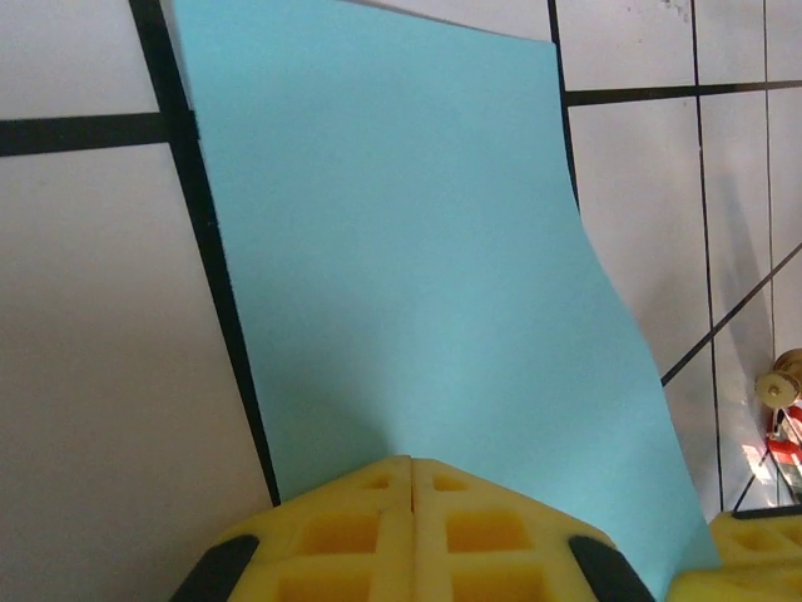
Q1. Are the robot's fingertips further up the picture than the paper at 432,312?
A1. No.

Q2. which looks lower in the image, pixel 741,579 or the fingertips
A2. Pixel 741,579.

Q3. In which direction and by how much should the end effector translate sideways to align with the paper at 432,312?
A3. Right by 0.5 cm.

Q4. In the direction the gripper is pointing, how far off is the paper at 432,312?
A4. 2.1 cm.

